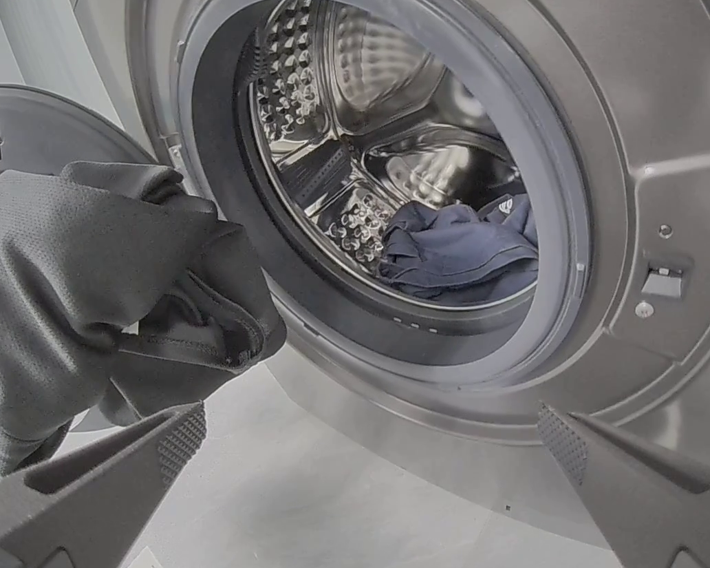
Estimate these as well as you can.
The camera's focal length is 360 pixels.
From the lens, the surface at column 179, row 348 is about 19.7 centimeters away.
The surface at column 380, row 71 appears at a camera distance of 45.1 centimeters.
Comparing the surface at column 280, row 395 and the surface at column 165, row 134, the more distant object is the surface at column 280, row 395.
The nearer to the camera, of the surface at column 548, row 524 and the surface at column 351, row 523, is the surface at column 548, row 524.
Judging by eye, the surface at column 417, row 169 is 55.1 centimeters from the camera.
The segment joining the surface at column 280, row 395 and the surface at column 179, row 348 has a length of 57.5 centimeters.
In the real scene, the surface at column 351, row 523 and the surface at column 548, row 524 are separated by 27.9 centimeters, point to point.
